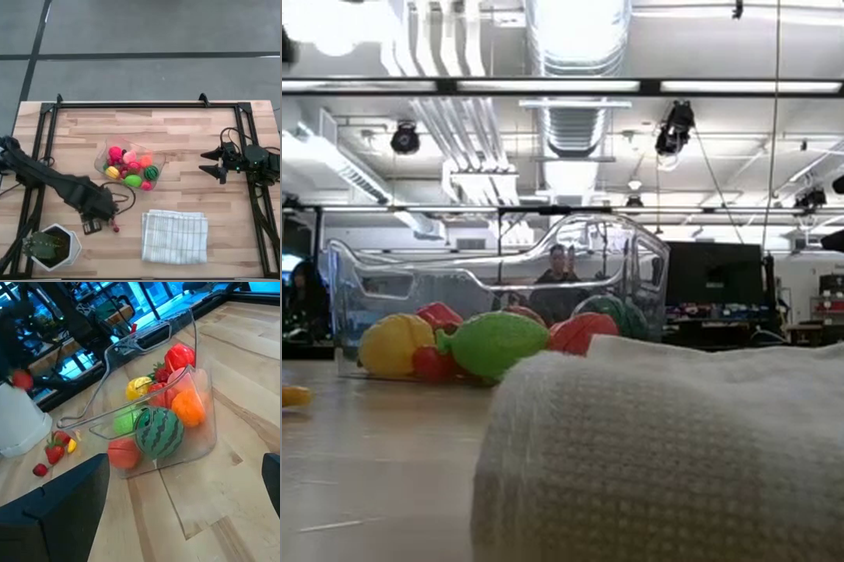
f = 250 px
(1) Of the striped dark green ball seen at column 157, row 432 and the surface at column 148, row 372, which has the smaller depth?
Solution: the striped dark green ball seen at column 157, row 432
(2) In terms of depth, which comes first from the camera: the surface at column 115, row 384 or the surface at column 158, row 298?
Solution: the surface at column 115, row 384
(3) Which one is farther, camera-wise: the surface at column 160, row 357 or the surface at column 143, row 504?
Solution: the surface at column 160, row 357
